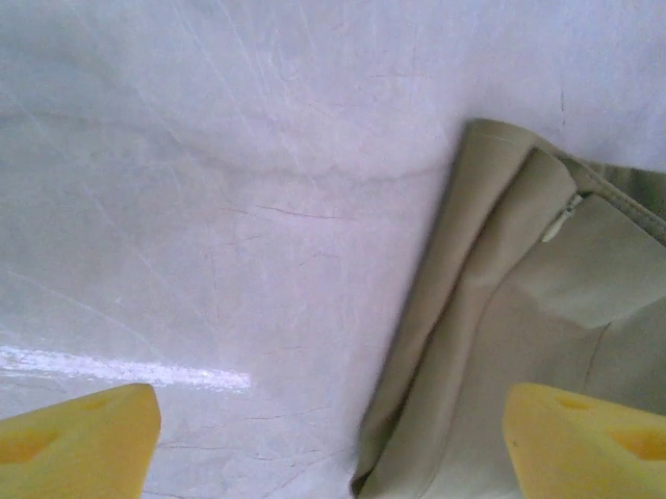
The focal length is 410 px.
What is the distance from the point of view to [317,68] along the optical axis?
0.423 ft

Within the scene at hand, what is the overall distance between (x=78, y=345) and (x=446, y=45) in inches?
6.38

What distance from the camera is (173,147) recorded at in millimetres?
115

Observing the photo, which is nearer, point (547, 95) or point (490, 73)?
point (490, 73)

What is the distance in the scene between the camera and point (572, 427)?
0.069 metres

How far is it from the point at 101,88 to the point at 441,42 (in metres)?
0.116

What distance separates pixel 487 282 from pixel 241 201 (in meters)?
0.120

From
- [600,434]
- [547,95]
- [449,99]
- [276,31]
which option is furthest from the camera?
[547,95]

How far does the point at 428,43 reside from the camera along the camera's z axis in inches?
5.78

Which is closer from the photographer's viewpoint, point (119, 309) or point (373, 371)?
point (119, 309)

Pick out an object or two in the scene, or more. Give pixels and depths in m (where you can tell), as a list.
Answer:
- olive-khaki cloth skirt (520, 311)
- pale marbled desk (208, 208): 0.127 m

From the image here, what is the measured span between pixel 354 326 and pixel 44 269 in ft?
0.385

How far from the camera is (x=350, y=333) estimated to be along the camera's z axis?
0.593 feet

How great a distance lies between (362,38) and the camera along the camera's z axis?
5.24 inches

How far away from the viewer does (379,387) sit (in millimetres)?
206

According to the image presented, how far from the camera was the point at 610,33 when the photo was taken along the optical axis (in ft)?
0.656

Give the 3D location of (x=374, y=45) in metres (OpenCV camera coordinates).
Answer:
(0.016, -0.069, 0.136)

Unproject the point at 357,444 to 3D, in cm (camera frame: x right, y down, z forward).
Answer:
(1.6, 10.3, 21.5)
